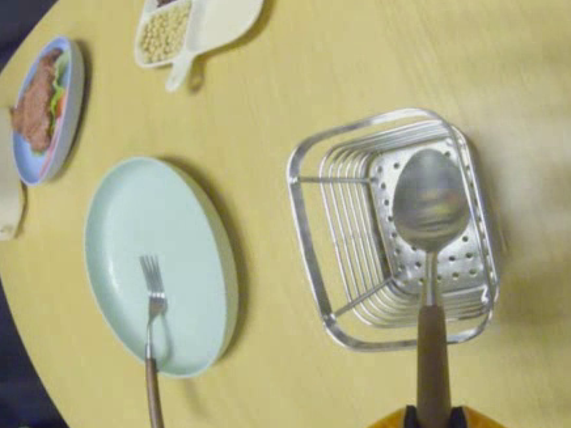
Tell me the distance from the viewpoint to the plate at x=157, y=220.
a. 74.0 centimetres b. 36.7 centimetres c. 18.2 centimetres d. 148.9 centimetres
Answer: b.
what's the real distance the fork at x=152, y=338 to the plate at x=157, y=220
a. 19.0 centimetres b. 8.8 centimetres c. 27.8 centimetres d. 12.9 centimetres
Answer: d.
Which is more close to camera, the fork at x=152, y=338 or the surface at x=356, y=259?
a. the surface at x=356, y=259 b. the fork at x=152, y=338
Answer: a.
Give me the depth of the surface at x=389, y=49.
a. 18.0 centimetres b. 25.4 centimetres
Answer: b.
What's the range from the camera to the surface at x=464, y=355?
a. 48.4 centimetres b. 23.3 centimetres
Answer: b.
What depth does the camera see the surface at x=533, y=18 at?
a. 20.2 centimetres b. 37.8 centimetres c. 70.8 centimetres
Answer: a.
